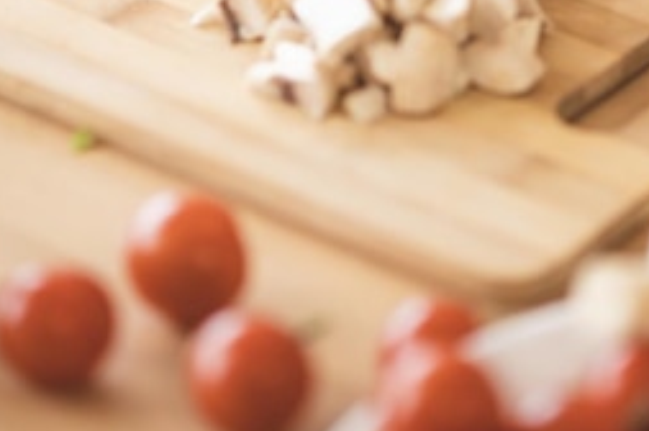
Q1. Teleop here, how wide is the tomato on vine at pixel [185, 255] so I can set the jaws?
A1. ~38 millimeters.

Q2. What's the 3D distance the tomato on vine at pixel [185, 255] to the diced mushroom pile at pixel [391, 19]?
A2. ~151 millimeters.

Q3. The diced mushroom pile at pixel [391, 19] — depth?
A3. ~1058 millimeters.

